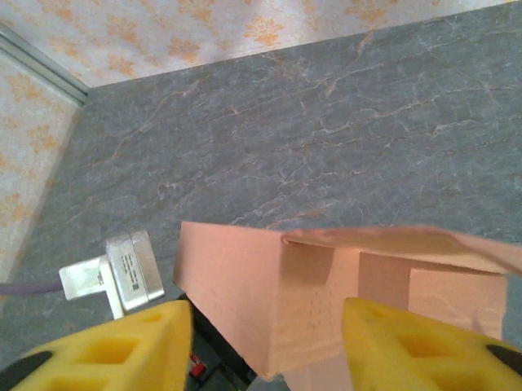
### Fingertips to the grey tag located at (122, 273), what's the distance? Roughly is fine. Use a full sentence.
From the end effector fingertips to the grey tag located at (122, 273) it is 11 cm.

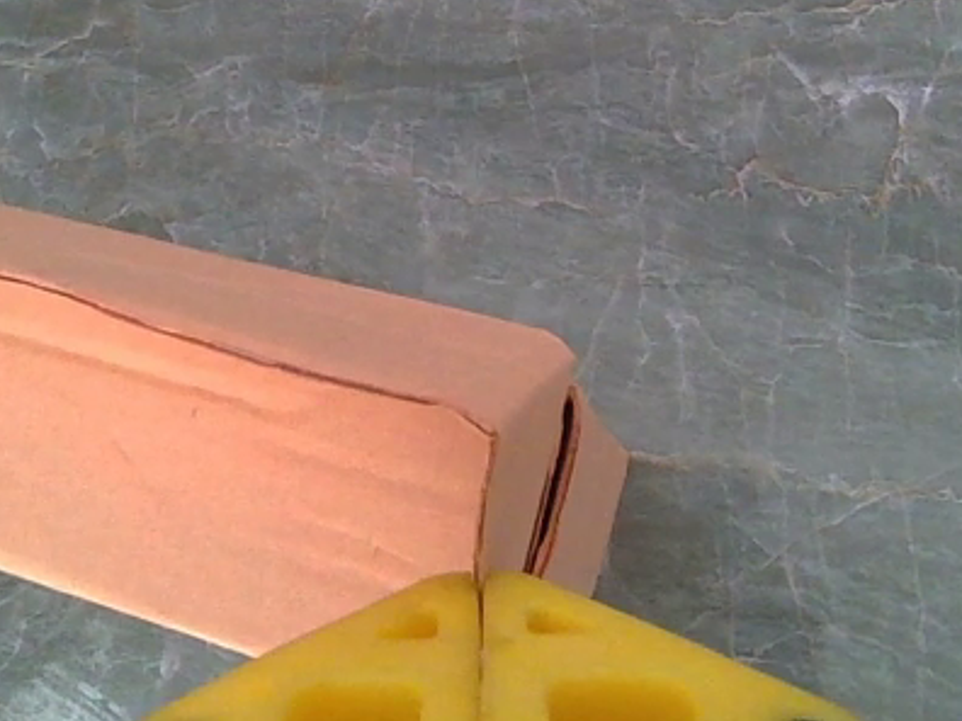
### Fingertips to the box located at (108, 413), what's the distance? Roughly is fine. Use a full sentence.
From the end effector fingertips to the box located at (108, 413) it is 5 cm.

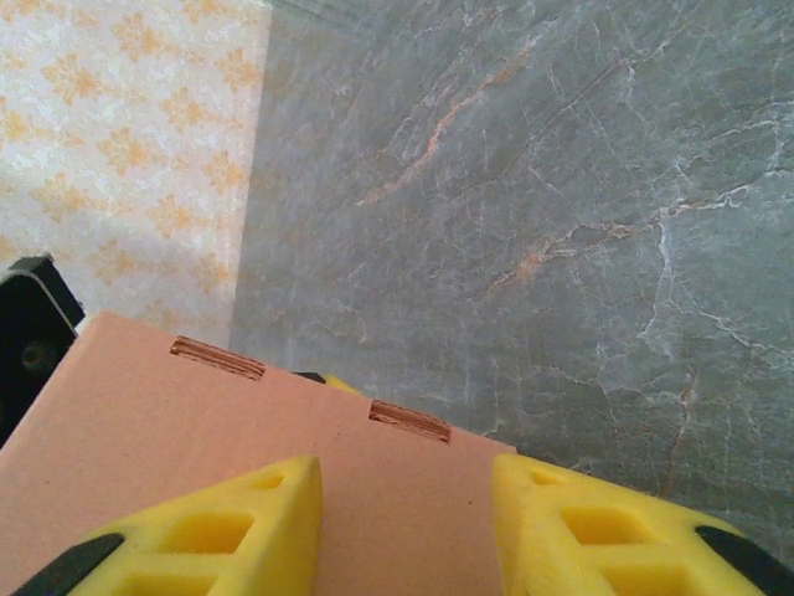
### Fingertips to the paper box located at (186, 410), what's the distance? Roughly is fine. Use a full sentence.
From the end effector fingertips to the paper box located at (186, 410) it is 5 cm.

